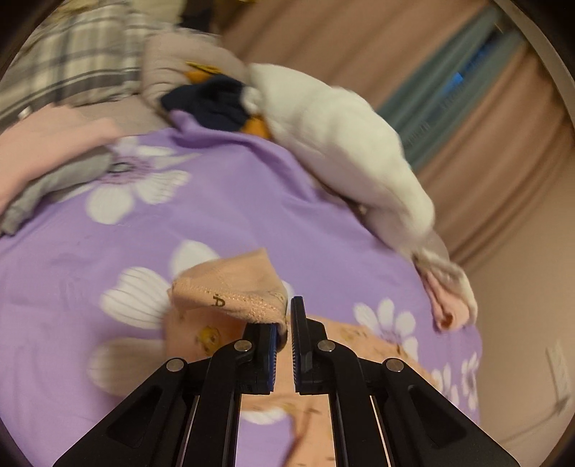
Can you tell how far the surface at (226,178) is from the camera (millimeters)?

~349 millimeters.

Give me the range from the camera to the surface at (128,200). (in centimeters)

~24.7 centimeters.

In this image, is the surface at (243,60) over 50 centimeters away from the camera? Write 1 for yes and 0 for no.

1

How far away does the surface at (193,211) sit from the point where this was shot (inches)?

~11.7 inches.

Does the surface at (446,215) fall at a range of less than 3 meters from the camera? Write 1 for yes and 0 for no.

1

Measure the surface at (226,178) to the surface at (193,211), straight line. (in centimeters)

~8.8 centimeters.

